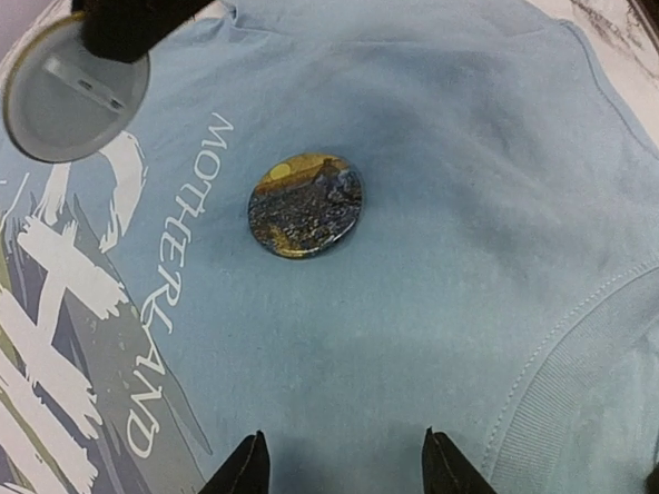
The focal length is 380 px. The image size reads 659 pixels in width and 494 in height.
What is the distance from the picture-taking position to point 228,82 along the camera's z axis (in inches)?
7.00

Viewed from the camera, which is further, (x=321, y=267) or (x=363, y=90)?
(x=363, y=90)

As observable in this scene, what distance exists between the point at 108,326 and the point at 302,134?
11.4 centimetres

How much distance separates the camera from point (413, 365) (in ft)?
0.357

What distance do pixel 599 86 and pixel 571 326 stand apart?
0.403ft

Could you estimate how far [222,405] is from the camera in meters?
0.115

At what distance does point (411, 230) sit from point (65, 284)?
0.519 ft

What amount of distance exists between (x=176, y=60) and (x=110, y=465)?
0.219 meters

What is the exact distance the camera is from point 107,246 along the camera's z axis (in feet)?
0.496

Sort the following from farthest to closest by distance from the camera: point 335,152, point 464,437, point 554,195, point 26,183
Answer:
point 26,183 → point 335,152 → point 554,195 → point 464,437

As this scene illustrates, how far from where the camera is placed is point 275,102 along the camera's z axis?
164 mm

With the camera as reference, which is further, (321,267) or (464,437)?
(321,267)

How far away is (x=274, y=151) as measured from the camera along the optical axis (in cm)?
15.1

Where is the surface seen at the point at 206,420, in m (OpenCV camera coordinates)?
(-0.042, 0.059, 0.114)

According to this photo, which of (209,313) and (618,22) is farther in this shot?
(618,22)

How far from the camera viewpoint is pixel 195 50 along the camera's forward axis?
0.663 feet

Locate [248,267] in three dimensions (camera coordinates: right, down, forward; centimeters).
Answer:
(-2.9, 0.7, 13.3)

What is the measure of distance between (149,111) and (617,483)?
263mm

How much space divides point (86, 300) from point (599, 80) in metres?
0.263

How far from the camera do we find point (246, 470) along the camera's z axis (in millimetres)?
73

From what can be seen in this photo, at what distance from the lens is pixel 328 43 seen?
0.579 feet

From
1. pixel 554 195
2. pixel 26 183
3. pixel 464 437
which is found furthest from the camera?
pixel 26 183

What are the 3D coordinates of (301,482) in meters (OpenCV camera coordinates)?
(-0.009, 0.073, 0.101)
